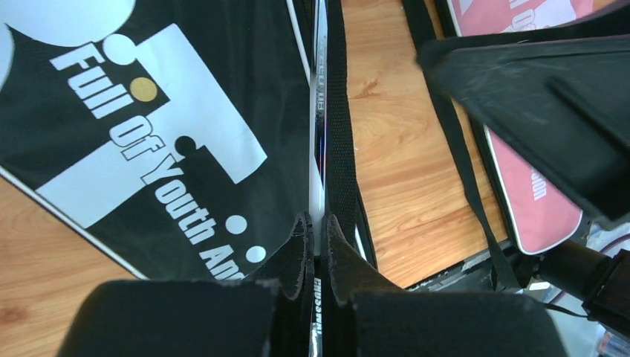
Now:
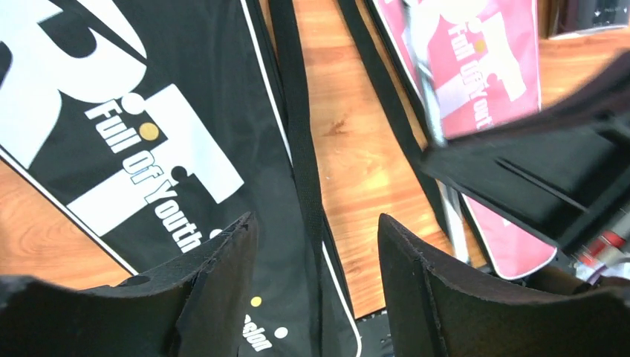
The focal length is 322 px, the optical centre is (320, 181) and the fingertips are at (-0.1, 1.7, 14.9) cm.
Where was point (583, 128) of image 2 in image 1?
out of view
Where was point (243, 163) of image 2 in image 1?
[265, 133]
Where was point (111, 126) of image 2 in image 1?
[90, 82]
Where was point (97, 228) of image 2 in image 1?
[79, 218]
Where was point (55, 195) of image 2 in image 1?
[19, 177]
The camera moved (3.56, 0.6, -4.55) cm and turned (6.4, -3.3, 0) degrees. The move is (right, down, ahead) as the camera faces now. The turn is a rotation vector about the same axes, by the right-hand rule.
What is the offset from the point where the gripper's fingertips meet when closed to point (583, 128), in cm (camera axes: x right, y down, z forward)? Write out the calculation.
Match in image 1: out of view, so can't triangulate
Depth ≈ 14.7 cm
Right of the camera ≈ 12.2 cm
Down from the camera ≈ -2.5 cm
Offset = (right, down, depth) − fingertips = (12.2, -2.5, 14.7) − (-0.1, 1.7, 14.9) = (12.3, -4.2, -0.2) cm
Between the fingers? no
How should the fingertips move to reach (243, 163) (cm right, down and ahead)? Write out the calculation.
Match in image 1: (265, 133)
Lens distortion: small
Without the rotation = (265, 133) rotated by (-6.4, 3.3, 0) degrees = (284, 170)
Parallax in x = 284 − 243 = 41 px
Pixels from centre = 284 − 320 = -36 px
Depth = (focal length × move right − pixels from centre × move ahead) / parallax = (322 × 3.56 − (-36) × (-4.55)) / 41 = (1146.32 − 163.8) / 41 = 982.52 / 41 = 24.0 cm
Right of the camera = (x − centre x) × depth / focal length = (243 − 320) × 24.0 / 322 = -5.7 cm
Down from the camera = (y − centre y) × depth / focal length = (163 − 181) × 24.0 / 322 = -1.3 cm
Offset = (right, down, depth) − fingertips = (-5.7, -1.3, 24.0) − (-0.1, 1.7, 14.9) = (-5.6, -3.0, 9.1) cm
Between the fingers? no
